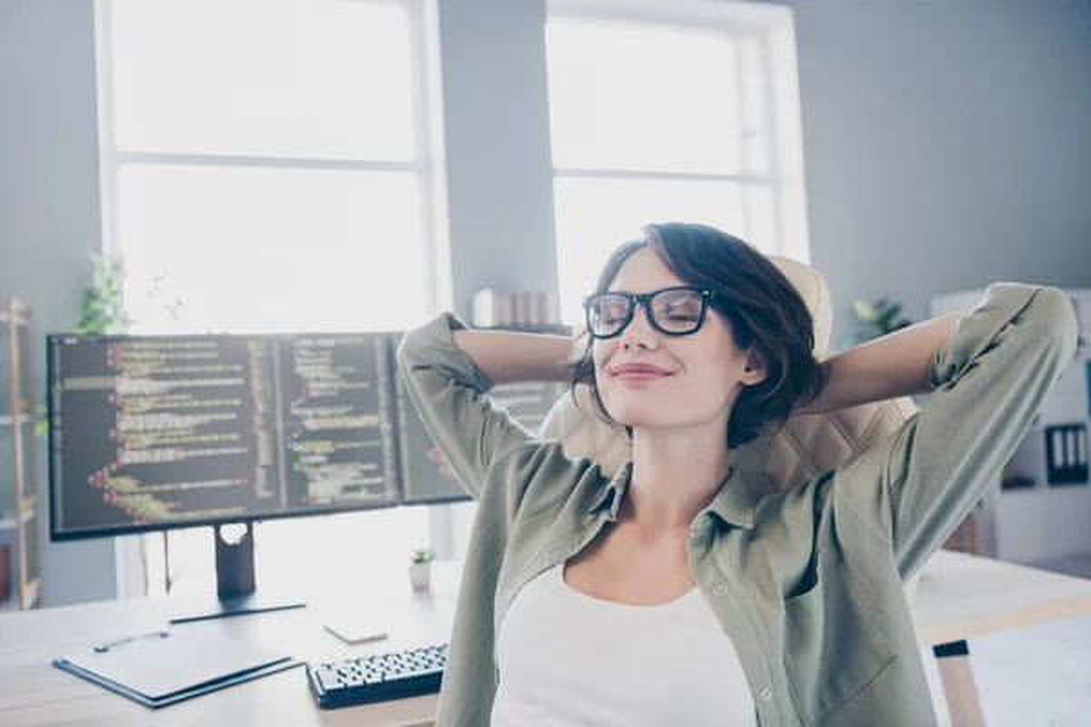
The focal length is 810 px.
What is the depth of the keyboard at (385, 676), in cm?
111.2
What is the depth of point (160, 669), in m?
1.215
